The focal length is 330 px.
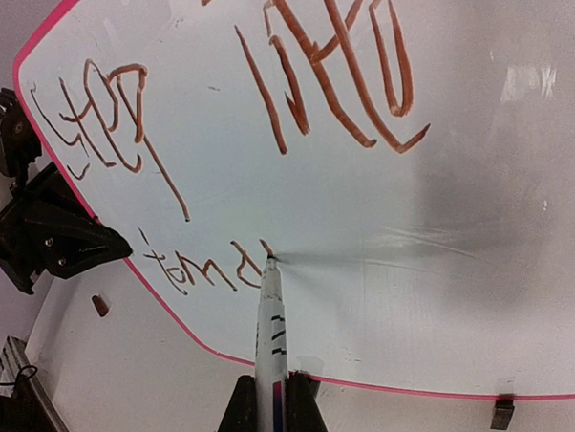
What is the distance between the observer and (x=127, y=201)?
0.530 feet

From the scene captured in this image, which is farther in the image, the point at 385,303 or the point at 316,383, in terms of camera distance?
the point at 316,383

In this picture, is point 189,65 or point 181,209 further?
point 181,209

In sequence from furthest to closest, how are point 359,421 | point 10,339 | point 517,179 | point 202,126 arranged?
point 10,339
point 359,421
point 202,126
point 517,179

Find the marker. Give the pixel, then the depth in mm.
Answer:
(269, 320), 111 mm

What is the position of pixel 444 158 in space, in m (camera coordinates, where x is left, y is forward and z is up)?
(-0.046, 0.089, 0.017)

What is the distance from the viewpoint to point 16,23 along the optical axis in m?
0.377

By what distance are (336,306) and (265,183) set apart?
0.246 ft

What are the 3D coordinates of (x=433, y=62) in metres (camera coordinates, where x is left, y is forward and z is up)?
(-0.037, 0.072, 0.039)

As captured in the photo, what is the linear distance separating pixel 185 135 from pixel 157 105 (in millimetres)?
16

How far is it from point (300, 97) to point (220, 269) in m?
0.109

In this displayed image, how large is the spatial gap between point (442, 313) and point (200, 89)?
13.5cm

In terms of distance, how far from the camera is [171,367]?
31.5 centimetres

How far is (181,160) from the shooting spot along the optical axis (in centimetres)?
12.7

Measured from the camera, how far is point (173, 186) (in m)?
0.140

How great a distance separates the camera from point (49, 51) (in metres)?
0.108

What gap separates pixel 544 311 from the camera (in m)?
0.111

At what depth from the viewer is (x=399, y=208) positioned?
0.107m
